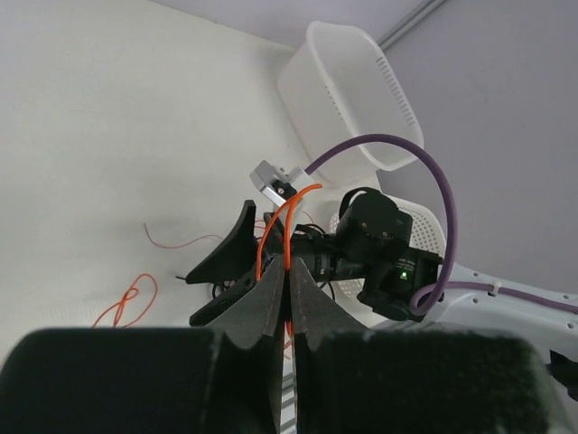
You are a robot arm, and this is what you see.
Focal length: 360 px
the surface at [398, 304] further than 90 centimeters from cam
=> nope
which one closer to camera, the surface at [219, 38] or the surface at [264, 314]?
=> The surface at [264, 314].
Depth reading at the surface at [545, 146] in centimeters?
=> Estimated at 72.4 centimeters.
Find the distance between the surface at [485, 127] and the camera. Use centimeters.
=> 80.5 centimeters, roughly.
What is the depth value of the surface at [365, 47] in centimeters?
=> The depth is 85.4 centimeters.
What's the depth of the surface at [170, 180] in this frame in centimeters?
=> Roughly 56.8 centimeters from the viewpoint.
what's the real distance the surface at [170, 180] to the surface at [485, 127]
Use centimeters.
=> Approximately 69.8 centimeters.
